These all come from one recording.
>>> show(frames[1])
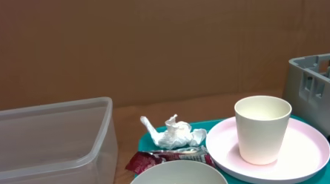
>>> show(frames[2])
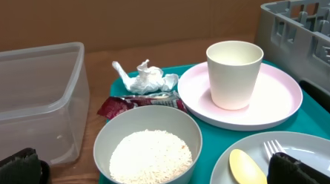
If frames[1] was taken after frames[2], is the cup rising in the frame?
no
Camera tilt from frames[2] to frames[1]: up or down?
up
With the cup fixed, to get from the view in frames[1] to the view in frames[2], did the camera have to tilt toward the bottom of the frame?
yes
